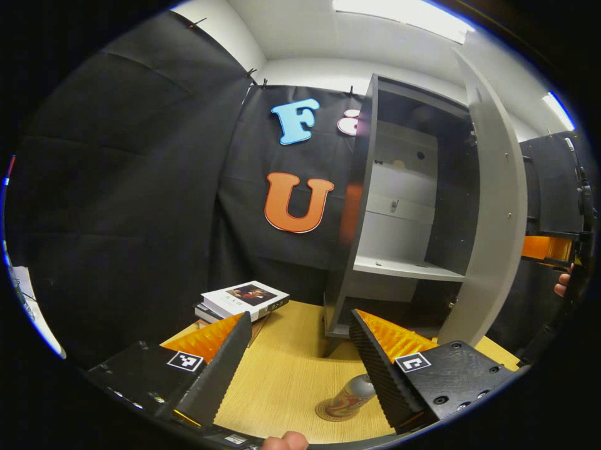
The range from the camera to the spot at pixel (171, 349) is 7.3 cm.
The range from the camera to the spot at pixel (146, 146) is 50.4 cm.
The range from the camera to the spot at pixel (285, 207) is 86.7 cm.
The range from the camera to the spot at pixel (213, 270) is 87.0 cm.
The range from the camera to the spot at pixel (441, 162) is 60.3 cm.
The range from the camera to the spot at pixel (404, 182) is 64.6 cm.
